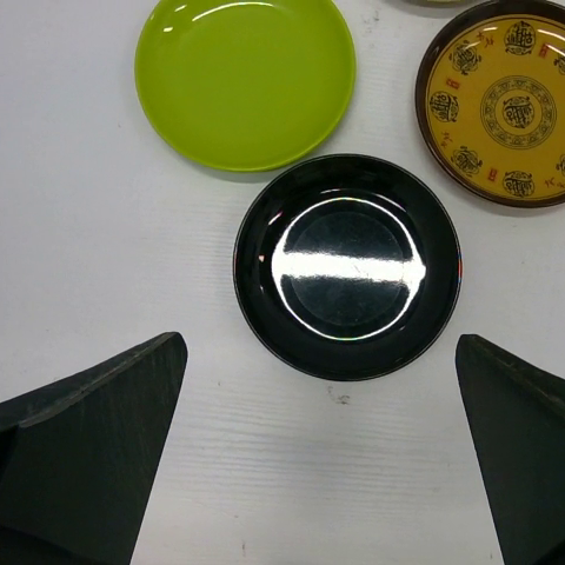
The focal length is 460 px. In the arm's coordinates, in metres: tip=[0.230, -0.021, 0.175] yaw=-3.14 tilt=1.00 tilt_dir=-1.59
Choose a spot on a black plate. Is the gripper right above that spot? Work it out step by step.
Black plate: at (347, 266)
Going straight down, the gripper lands at: (322, 343)
Error right in the image: about 0.016 m
Error up in the image: about 0.052 m
Image right, in the arm's axes = (cos(yaw), sin(yaw)) = (cos(-3.14), sin(-3.14)) = (-1.000, -0.002)
Image up, in the arm's axes = (-sin(yaw), cos(yaw)) = (0.002, -1.000)
Move = error right * image right + error up * image up = 0.016 * (-1.000, -0.002) + 0.052 * (0.002, -1.000) = (-0.016, -0.052) m
Goal = tip + move = (0.230, -0.021) + (-0.016, -0.052) = (0.214, -0.073) m
Length of the move = sqrt((-0.016)^2 + (-0.052)^2) = 0.054 m
Lined up (within 0.02 m)? 0.054 >= 0.02, so no
